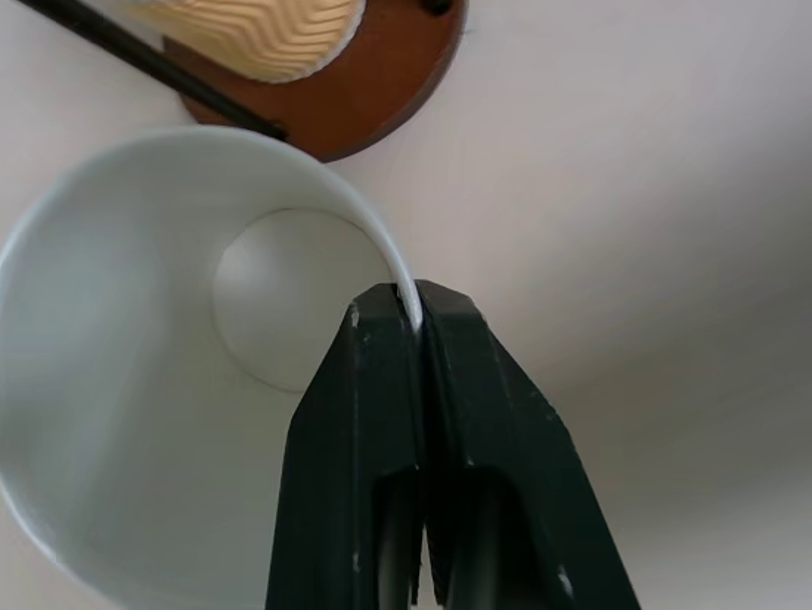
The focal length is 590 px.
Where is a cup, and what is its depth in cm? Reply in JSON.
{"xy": [167, 299], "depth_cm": 13.4}
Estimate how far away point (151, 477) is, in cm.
11.0
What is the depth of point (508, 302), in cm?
17.5
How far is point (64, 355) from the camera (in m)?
0.10
